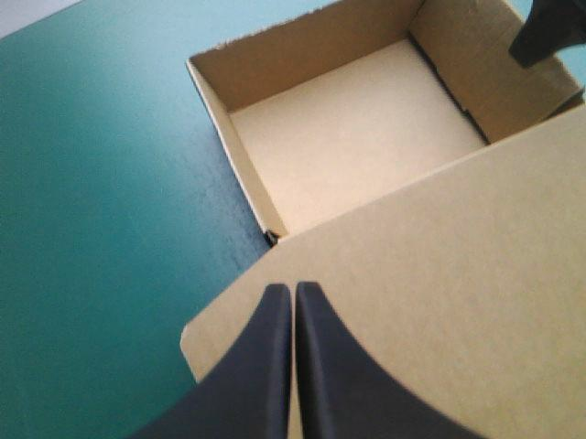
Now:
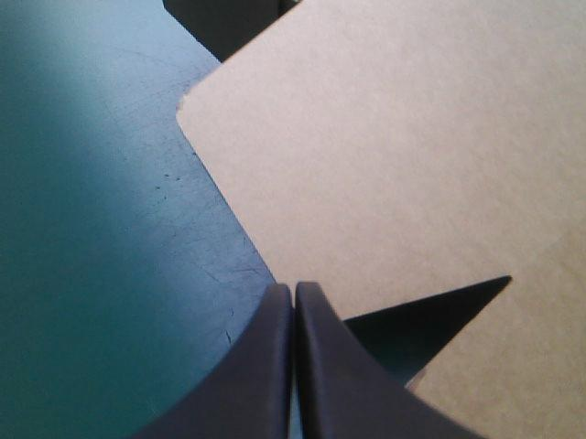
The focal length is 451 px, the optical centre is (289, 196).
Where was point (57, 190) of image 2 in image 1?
[104, 321]
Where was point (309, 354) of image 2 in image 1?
on the gripper
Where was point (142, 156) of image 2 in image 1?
[172, 284]
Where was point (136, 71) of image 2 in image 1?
[154, 173]
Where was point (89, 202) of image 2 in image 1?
[134, 336]
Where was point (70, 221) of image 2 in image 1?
[121, 356]
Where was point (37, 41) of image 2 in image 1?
[50, 126]
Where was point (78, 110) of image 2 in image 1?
[107, 223]
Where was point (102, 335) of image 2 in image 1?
out of view
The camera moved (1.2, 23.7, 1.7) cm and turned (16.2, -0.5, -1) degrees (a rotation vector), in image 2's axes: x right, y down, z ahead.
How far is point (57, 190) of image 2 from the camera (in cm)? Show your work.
In image 1: (104, 321)
Lens distortion: small
Corrected for the turn = (104, 321) rotated by (-16.2, 0.5, 1) degrees = (81, 470)
Parallax in y = 470 - 190 = 280 px
Pixels from centre = 470 - 196 = 274 px
Depth = (focal length * move down - pixels from centre * move ahead) / parallax = (451 * 23.7 - 274 * 1.7) / 280 = (10688.7 - 465.8) / 280 = 10222.9 / 280 = 36.5 cm
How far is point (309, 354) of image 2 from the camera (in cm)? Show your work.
In image 1: it moves with the camera, so can't triangulate
Depth by eye ~ 8.3 cm
